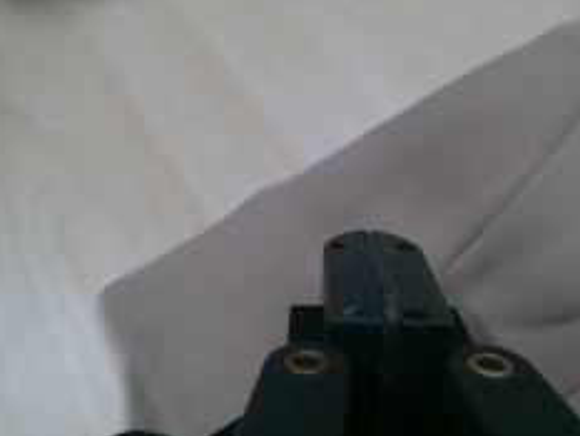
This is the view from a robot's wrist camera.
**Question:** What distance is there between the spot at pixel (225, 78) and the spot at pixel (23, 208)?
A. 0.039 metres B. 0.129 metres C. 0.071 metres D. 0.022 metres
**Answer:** C

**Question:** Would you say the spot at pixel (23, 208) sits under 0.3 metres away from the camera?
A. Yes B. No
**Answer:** A

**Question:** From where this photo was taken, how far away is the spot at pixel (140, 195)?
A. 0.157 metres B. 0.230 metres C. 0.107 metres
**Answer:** A

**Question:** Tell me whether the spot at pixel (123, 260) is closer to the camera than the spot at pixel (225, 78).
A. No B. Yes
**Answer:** B

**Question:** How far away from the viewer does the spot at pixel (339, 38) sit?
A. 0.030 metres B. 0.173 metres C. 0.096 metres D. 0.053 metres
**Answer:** B

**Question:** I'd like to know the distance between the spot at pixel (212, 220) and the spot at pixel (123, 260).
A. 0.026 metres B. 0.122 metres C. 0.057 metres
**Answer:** A

